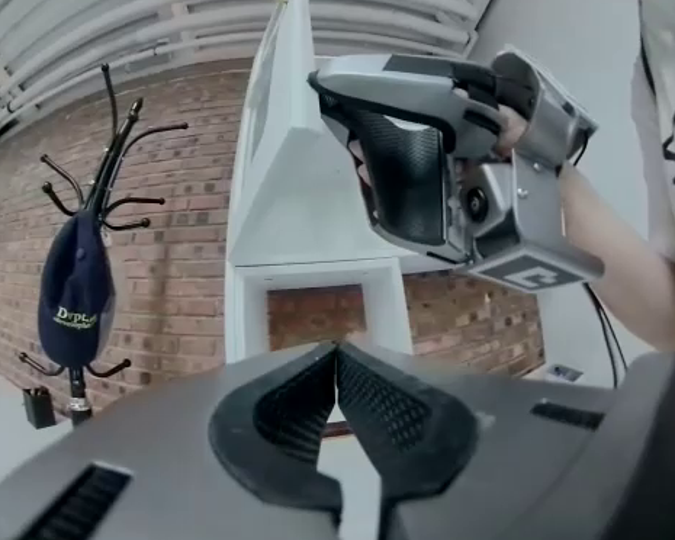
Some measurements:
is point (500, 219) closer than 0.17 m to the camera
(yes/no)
Yes.
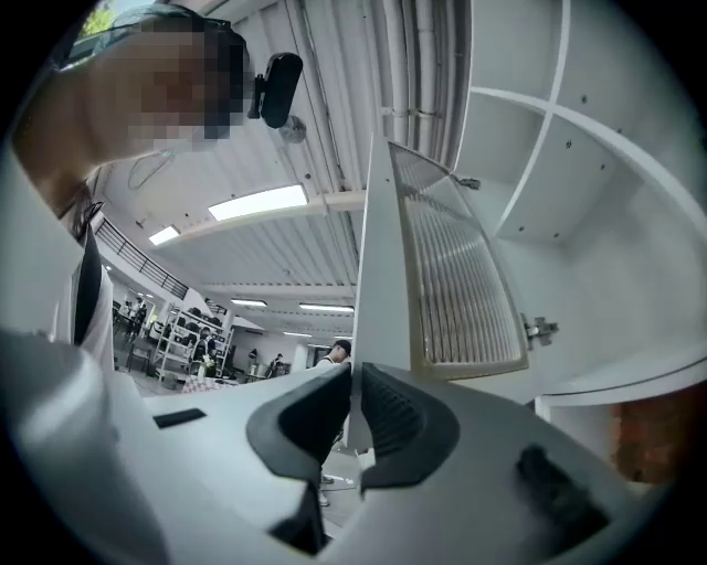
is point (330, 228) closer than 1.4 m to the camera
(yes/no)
No.
